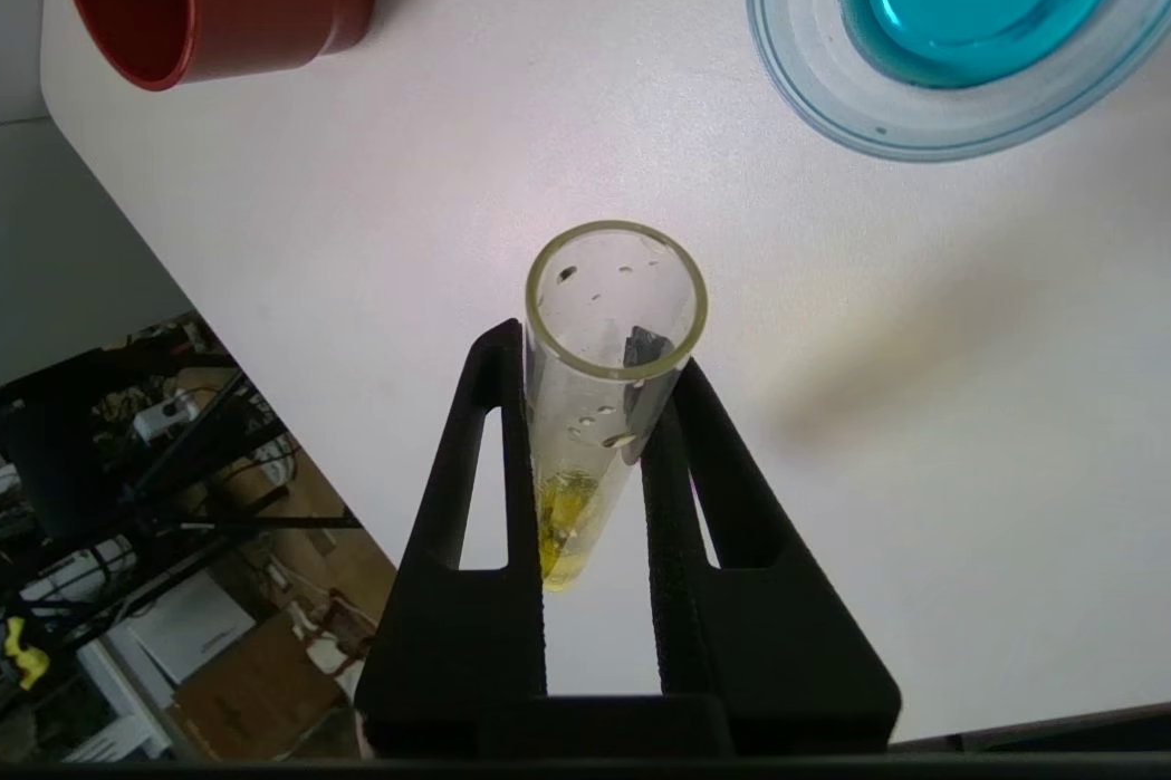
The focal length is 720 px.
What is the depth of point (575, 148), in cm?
27.5
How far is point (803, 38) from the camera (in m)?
0.190
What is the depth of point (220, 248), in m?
0.449
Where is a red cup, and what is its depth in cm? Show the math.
Position in the image: (266, 19)
Endpoints: (89, 33), (365, 33)
Apparent span = 365 - 89 = 276 px
Actual span ≈ 10.4 cm
Depth = focal length * actual span / apparent span = 720 * 10.4 / 276 = 27.1 cm
